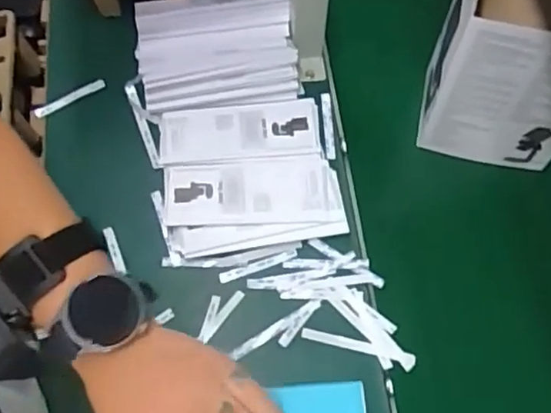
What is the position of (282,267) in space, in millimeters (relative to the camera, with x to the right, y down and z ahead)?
(7, 66, 656)

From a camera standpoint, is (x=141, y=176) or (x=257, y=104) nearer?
(x=257, y=104)

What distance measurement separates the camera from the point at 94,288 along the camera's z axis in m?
0.370

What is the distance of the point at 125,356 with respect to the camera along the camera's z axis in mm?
365

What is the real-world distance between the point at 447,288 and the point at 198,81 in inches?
17.92

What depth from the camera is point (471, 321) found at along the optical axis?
839 millimetres

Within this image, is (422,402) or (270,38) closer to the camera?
(270,38)

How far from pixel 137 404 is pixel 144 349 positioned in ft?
0.103

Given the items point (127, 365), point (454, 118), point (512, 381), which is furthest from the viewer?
point (512, 381)

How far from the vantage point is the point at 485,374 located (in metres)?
0.812

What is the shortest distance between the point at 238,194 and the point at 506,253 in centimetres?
41.5

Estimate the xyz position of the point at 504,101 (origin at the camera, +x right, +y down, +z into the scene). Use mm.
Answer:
(231, -106, 597)

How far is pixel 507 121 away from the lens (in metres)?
0.627

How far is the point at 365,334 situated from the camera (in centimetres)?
62.3

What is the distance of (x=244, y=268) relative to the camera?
65.5 centimetres

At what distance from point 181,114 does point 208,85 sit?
4.6 centimetres

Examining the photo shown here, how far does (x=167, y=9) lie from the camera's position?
2.366 feet

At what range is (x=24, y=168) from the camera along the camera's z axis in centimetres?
39.3

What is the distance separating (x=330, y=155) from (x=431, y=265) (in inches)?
10.67

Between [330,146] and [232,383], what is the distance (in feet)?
1.352

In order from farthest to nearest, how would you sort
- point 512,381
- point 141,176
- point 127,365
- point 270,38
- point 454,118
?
1. point 141,176
2. point 512,381
3. point 270,38
4. point 454,118
5. point 127,365

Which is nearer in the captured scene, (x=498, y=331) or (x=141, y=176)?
(x=498, y=331)

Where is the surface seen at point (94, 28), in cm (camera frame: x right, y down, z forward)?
(-24.1, -23.6, 80.6)
